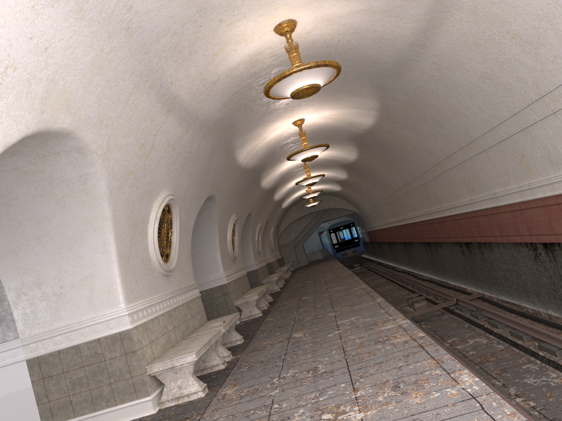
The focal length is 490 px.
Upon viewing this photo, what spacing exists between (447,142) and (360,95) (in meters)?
1.94

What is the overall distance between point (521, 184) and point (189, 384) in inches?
222

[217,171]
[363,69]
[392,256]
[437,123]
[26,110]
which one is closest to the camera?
[26,110]

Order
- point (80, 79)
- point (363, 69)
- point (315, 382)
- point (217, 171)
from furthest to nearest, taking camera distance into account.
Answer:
point (217, 171), point (363, 69), point (315, 382), point (80, 79)

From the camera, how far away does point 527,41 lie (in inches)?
209

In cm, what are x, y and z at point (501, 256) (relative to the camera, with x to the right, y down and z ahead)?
(433, 91, 956)

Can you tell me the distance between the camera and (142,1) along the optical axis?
13.6 ft

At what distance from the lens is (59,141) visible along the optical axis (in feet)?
14.4

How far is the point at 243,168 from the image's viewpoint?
1171 centimetres

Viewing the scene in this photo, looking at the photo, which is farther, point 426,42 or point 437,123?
point 437,123

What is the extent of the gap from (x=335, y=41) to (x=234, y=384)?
4.79 m

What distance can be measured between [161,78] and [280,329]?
5010 millimetres

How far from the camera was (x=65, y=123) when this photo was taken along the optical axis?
163 inches

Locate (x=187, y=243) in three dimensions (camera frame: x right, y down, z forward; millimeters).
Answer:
(-1666, 581, 8666)

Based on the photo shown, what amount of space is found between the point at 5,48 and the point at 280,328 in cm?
671

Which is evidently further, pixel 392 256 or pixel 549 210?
pixel 392 256

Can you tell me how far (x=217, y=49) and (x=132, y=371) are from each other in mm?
3876

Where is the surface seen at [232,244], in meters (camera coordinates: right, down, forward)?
(-1.32, 0.92, 13.20)

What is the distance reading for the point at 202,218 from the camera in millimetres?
11114

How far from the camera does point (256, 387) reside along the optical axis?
5225mm

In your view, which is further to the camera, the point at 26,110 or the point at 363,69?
the point at 363,69

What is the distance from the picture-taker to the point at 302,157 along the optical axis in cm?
1072

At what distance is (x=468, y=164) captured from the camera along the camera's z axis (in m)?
9.23
